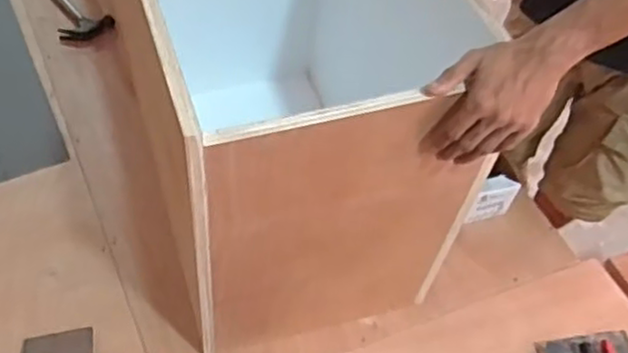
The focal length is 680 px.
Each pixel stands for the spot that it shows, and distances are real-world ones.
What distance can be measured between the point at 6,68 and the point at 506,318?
126.3cm

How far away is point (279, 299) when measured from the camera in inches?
42.33

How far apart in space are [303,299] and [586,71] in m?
0.58

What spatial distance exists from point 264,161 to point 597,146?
69.1 cm

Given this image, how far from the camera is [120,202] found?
132.2 cm

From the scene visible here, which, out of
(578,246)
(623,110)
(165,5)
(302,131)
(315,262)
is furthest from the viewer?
(578,246)

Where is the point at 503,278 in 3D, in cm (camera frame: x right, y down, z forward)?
(34.0, 18.8, 129.2)

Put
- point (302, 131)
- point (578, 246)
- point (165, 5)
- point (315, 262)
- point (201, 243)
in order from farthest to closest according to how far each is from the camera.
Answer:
point (578, 246) → point (165, 5) → point (315, 262) → point (201, 243) → point (302, 131)

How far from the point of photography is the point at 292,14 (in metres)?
1.41

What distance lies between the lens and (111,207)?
4.315 feet

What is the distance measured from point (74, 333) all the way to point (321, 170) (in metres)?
0.60

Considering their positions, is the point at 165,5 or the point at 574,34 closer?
the point at 574,34

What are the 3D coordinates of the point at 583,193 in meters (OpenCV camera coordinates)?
(0.486, 0.035, 1.323)

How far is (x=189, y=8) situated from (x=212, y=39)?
0.08m

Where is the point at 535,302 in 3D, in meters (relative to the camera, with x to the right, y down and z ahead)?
(0.391, 0.229, 1.273)

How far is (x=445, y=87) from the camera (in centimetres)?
77.2

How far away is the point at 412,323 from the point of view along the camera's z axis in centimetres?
122.9

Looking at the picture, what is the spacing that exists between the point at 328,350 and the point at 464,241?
0.39m

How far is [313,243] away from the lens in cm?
96.0

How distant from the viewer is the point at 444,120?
814 mm

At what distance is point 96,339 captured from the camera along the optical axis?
44.75 inches

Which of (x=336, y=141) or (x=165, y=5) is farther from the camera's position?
(x=165, y=5)

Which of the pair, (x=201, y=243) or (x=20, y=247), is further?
(x=20, y=247)
